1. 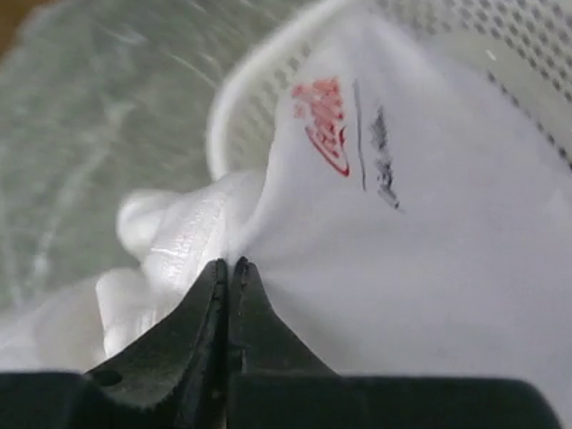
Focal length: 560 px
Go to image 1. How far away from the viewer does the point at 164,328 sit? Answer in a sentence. The point at 164,328 lies at roughly 97 millimeters from the camera.
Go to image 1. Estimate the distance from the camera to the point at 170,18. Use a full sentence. The distance from the camera to the point at 170,18 comes out to 472 millimeters.
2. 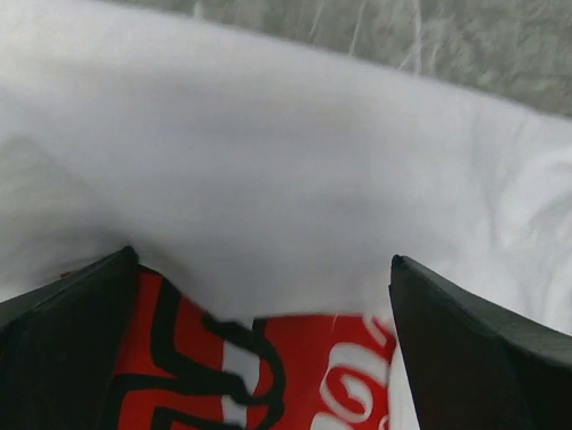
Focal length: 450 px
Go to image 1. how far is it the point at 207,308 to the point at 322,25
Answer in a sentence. In the real scene, the point at 207,308 and the point at 322,25 are separated by 287 millimeters, point to point.
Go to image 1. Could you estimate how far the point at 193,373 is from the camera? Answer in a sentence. From the lens, the point at 193,373 is about 77 millimeters away.
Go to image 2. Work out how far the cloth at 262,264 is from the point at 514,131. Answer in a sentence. The distance from the cloth at 262,264 to the point at 514,131 is 150 millimeters.
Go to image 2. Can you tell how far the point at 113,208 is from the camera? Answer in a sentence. Along the camera's viewing axis, the point at 113,208 is 147 millimeters out.
